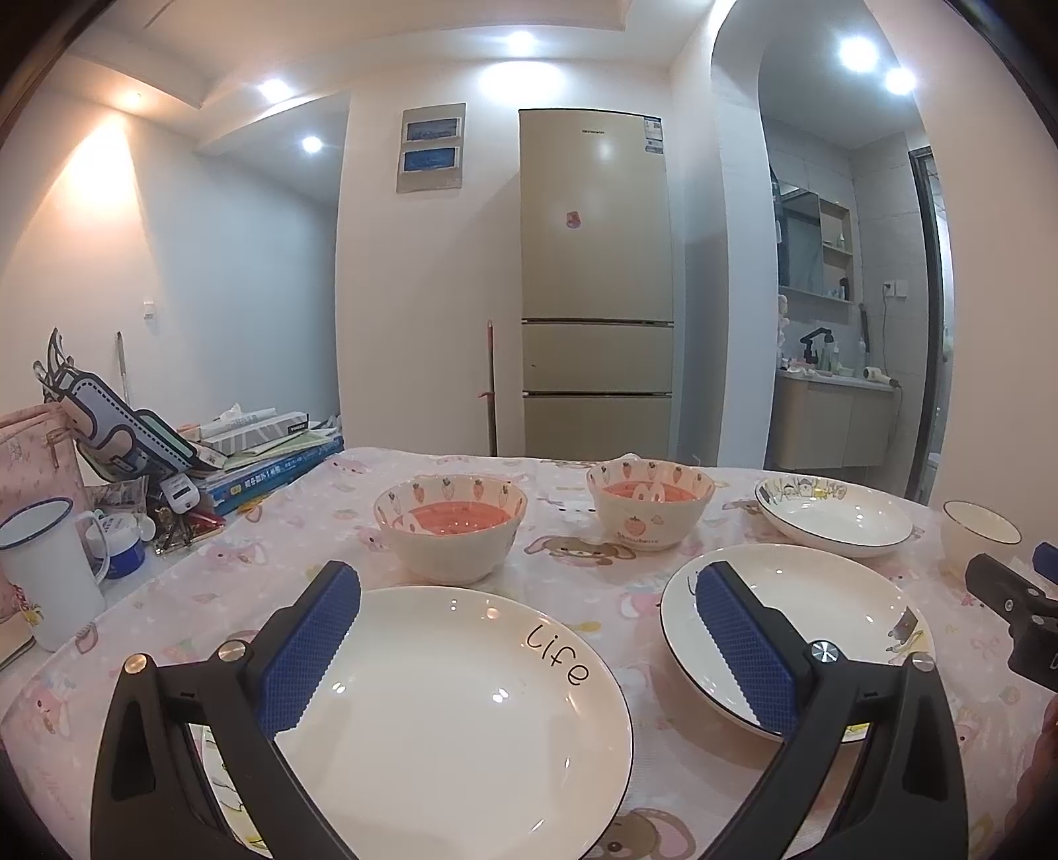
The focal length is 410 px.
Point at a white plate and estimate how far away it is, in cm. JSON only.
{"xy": [828, 595], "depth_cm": 23.6}
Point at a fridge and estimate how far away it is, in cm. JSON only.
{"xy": [596, 231], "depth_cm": 120.9}
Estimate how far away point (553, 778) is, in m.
0.14
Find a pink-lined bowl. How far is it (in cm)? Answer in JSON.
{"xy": [464, 506], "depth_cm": 36.7}
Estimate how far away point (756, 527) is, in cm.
37.9
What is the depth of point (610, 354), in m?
1.32
